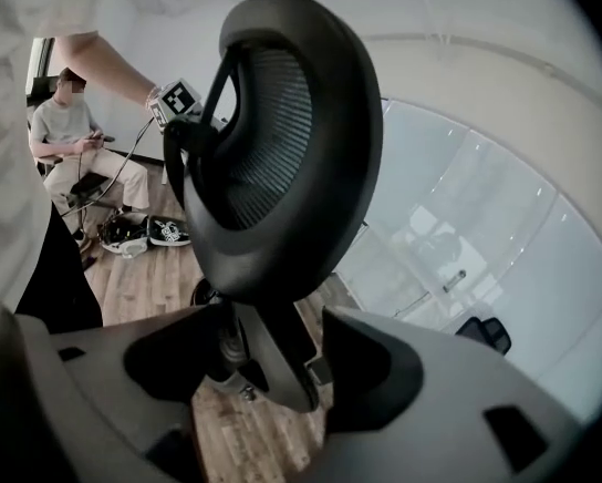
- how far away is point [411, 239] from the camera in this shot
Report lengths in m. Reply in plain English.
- Point [411, 239] appears at a camera distance of 1.76 m.
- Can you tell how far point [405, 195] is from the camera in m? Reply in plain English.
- Seen from the camera, point [405, 195] lies at a depth of 1.81 m.
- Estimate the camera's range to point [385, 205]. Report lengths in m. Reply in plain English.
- Point [385, 205] sits 1.99 m from the camera.
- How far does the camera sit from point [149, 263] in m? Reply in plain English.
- Point [149, 263] appears at a camera distance of 0.99 m.
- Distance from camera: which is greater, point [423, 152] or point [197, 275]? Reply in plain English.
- Of point [423, 152] and point [197, 275], the one farther from the camera is point [423, 152].
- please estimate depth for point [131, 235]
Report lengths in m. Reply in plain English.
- The z-distance from the camera to point [131, 235] is 0.91 m.
